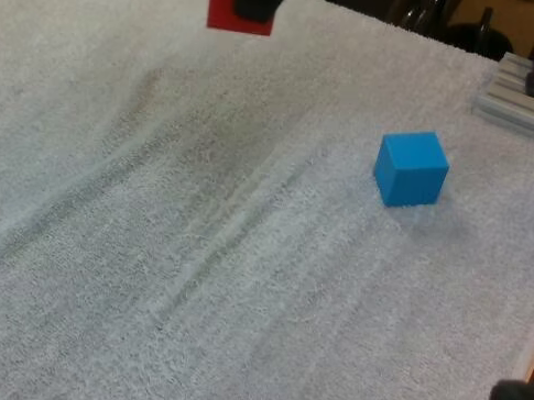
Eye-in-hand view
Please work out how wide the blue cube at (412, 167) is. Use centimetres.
Something like 5.4 centimetres.
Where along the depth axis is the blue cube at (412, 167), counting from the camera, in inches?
Somewhere near 18.7 inches.
